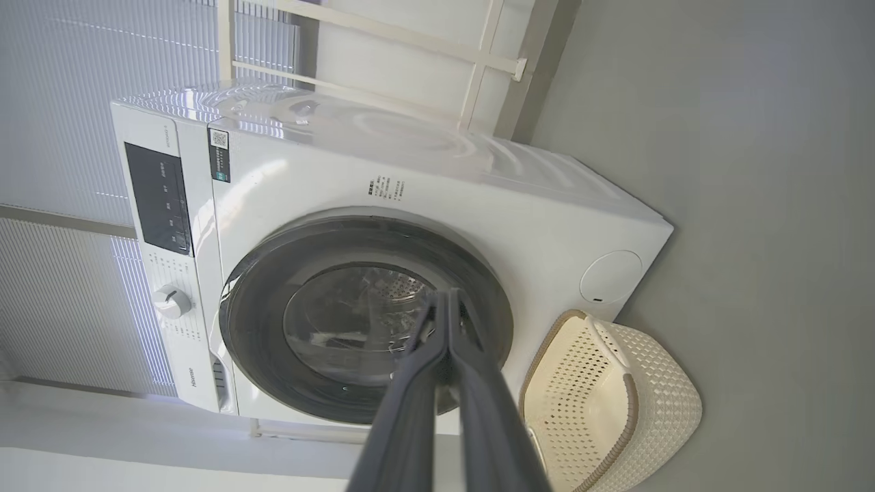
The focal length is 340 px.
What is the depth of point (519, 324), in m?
0.580
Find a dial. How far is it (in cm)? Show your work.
Location: (171, 300)
Opposite edges: (162, 286), (181, 315)
Apparent span = √((181 − 162)² + (315 − 286)²) = 35 px
Real span ≈ 5.4 cm
Depth = focal length × real span ÷ apparent span = 340 × 5.4 ÷ 35 = 52.5 cm
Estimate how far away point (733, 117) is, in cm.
46.1
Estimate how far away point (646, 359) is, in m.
0.437
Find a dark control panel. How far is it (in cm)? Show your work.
Location: (158, 198)
Opposite edges: (151, 149), (170, 250)
Apparent span = √((170 − 151)² + (250 − 149)²) = 103 px
Real span ≈ 14.4 cm
Depth = focal length × real span ÷ apparent span = 340 × 14.4 ÷ 103 = 47.5 cm
